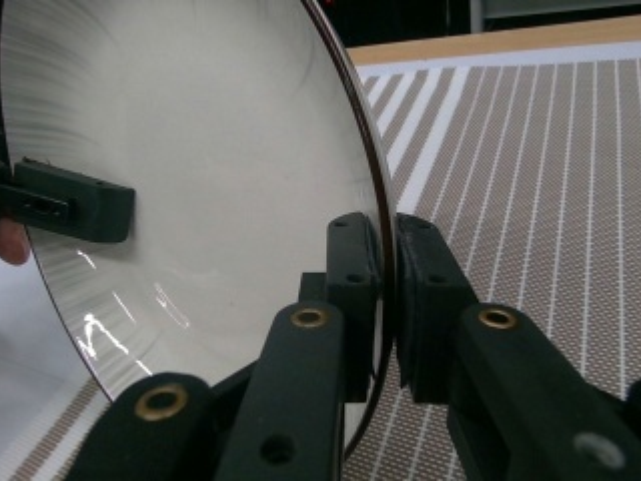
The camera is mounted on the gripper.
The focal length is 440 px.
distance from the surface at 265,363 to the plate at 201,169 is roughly 118 mm
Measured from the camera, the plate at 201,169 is 165 mm away.
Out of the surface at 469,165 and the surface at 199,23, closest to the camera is the surface at 199,23.
